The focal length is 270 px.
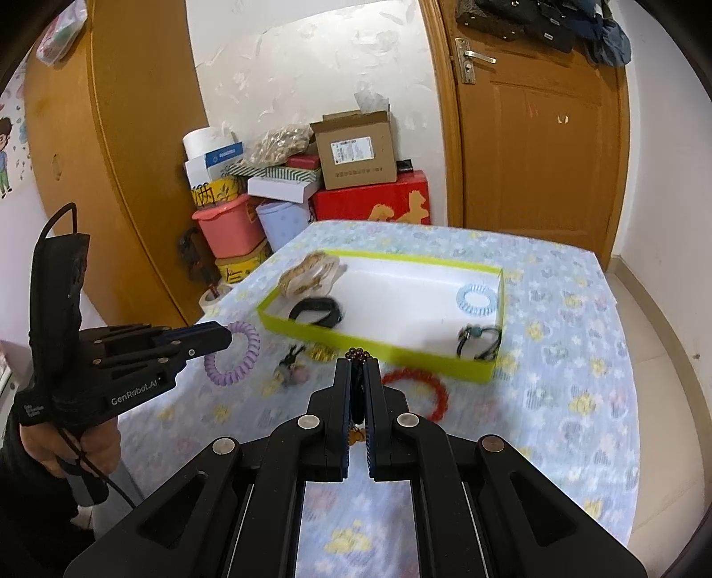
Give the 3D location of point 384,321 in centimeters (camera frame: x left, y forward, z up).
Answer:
(-3.5, 31.7, -2.7)

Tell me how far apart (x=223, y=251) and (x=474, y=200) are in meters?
0.977

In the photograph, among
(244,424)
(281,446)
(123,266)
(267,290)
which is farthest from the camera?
(123,266)

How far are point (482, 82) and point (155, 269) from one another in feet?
4.168

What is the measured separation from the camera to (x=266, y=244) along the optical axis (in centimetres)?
100.0

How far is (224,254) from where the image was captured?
95.0 centimetres

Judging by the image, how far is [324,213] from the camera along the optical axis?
0.923m

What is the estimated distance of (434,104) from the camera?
764 mm

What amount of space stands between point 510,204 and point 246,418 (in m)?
1.102

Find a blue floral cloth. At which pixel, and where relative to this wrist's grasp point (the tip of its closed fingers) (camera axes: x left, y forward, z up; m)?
(556, 356), offset (-0.212, 0.098, -0.024)

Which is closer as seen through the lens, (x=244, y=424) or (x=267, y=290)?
(x=244, y=424)

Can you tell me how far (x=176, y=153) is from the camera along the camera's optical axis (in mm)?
752

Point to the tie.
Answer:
[233, 356]

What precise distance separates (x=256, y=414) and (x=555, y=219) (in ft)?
4.074

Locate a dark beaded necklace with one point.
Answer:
[357,391]

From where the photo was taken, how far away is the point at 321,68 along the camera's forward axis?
28.68 inches

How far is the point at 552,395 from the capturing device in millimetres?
196

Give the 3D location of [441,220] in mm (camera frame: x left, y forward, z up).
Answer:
(-354, 1054, 322)

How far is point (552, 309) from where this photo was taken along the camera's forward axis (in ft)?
0.907

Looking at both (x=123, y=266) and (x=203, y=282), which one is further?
(x=203, y=282)
